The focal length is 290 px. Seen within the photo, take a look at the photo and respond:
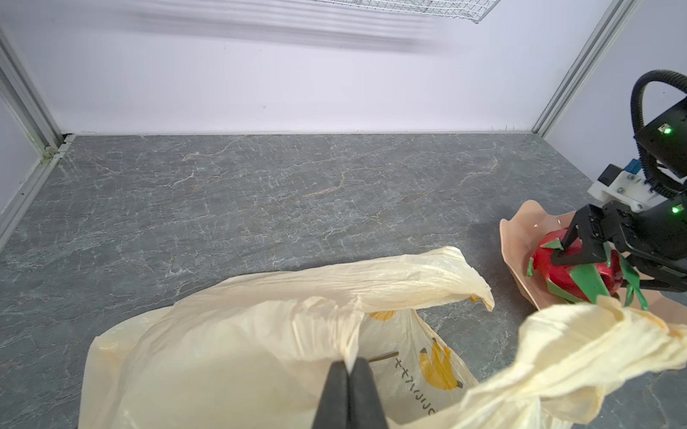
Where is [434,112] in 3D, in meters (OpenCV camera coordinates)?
(0.232, -0.244, 0.739)

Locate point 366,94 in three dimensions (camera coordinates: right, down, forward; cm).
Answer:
(5.2, -25.8, 66.2)

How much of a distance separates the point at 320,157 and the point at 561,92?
69.4 cm

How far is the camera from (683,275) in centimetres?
31.3

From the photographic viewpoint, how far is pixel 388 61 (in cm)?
62.7

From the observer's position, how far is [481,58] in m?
0.68

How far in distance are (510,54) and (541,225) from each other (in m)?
0.43

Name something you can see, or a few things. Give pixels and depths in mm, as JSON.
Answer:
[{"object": "red dragon fruit", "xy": [566, 268], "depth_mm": 388}]

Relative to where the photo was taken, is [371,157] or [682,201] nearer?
[682,201]

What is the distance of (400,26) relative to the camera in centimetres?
58.8

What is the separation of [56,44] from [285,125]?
39.5 cm

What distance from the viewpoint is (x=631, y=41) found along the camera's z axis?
25.59 inches

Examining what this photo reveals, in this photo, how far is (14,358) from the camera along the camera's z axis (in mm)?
299

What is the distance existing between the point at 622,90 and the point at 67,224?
1115mm

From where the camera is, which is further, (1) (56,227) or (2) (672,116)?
(1) (56,227)

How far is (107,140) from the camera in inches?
21.46

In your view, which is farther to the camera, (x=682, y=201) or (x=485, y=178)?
(x=485, y=178)

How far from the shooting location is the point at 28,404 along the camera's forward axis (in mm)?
276
